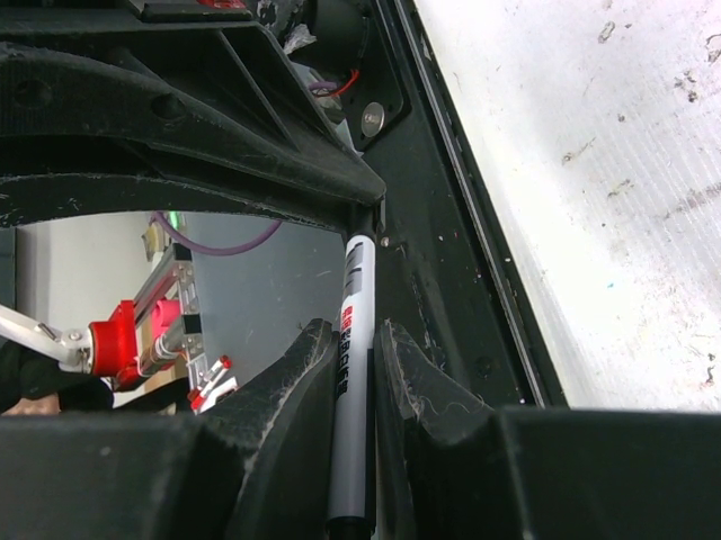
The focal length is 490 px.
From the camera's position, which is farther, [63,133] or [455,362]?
[455,362]

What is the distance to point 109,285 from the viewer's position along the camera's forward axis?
2.345 meters

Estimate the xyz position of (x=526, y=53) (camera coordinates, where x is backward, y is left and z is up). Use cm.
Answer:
(-31.4, -10.8, 14.1)

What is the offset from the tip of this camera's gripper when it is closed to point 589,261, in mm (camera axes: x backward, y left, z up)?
(-131, -134, 23)

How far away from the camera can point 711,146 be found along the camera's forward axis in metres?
0.233

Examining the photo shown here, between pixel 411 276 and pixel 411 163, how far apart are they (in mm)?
90

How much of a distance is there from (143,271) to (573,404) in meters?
2.469

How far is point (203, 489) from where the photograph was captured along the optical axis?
0.035 metres

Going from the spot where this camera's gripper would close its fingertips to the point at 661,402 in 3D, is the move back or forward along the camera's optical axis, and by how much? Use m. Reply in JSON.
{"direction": "forward", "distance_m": 0.099}

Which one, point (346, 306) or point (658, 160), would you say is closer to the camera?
point (346, 306)

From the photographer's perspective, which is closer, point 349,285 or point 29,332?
point 349,285

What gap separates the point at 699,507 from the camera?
0.028 m

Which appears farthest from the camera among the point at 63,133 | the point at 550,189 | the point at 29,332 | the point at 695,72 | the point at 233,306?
the point at 29,332

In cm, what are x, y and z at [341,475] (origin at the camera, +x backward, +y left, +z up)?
(-9.9, 0.4, -4.2)

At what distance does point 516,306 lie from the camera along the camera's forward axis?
1.045 feet

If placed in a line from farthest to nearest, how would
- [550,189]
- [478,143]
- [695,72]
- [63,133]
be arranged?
[478,143], [550,189], [695,72], [63,133]

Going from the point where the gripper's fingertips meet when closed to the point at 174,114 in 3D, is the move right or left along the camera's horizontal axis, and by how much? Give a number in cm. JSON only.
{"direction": "left", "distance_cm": 5.2}

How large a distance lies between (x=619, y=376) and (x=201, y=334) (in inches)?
24.05

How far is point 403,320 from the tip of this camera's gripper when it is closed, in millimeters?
250

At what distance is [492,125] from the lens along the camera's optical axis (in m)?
0.335

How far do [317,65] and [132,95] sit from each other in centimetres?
33.0

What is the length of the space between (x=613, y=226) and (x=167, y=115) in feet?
0.774

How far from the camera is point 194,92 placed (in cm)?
16.3

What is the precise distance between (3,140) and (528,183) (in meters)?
0.273

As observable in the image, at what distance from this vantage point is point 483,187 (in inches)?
13.37

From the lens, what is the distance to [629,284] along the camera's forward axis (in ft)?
0.862

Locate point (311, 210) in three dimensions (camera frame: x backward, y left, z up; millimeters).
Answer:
(-179, 18, 22)
